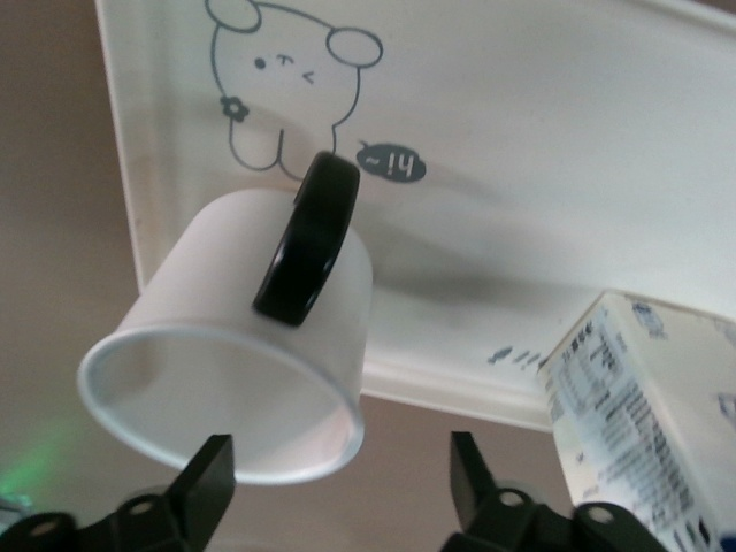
Compute the depth of the point at <292, 485> in camera coordinates.
[a] 11.4 centimeters
[b] 17.0 centimeters
[c] 38.4 centimeters
[d] 25.6 centimeters
=> [c] 38.4 centimeters
Report the depth value at the point at <583, 533>.
[a] 1.7 centimeters
[b] 5.4 centimeters
[c] 3.0 centimeters
[d] 9.6 centimeters
=> [d] 9.6 centimeters
Report the depth value at the point at <566, 151>.
[a] 16.6 centimeters
[b] 7.8 centimeters
[c] 35.3 centimeters
[d] 75.1 centimeters
=> [a] 16.6 centimeters
Is the point at <501, 497> farther from the camera than the point at <421, 112>, or is it the other way around?
[a] the point at <501, 497>
[b] the point at <421, 112>
=> [b] the point at <421, 112>
How far is the point at <514, 508> from me, looking through this camera?
[a] 21.4 centimeters
[b] 89.4 centimeters
[c] 43.7 centimeters
[d] 10.5 centimeters
=> [d] 10.5 centimeters
Checking: how far is the point at <293, 224> from my camera right now?
[a] 12.3 centimeters
[b] 22.9 centimeters
=> [a] 12.3 centimeters
dist the point at <514, 508> to the point at <501, 497> (cm)?
=> 0.5 centimeters
